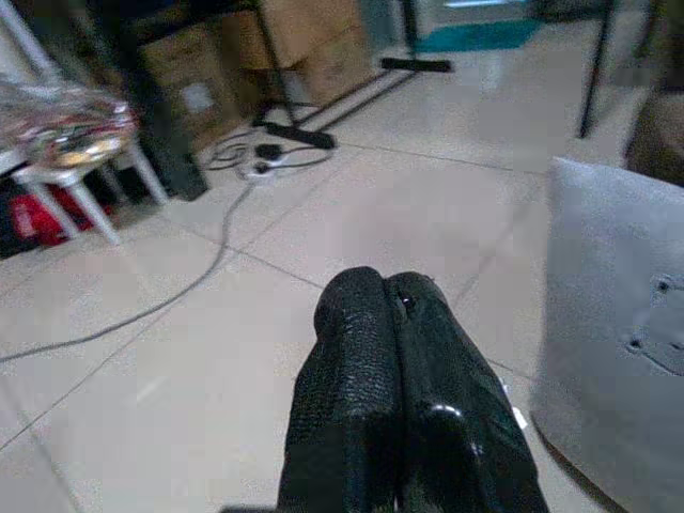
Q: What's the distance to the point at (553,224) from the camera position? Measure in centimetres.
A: Around 44.4 centimetres.
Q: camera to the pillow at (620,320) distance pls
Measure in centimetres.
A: Around 37.2 centimetres.
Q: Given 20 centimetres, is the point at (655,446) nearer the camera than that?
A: No.
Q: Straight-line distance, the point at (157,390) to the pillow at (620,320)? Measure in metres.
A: Around 0.787 metres.
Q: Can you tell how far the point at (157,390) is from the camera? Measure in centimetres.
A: Around 84.1 centimetres.
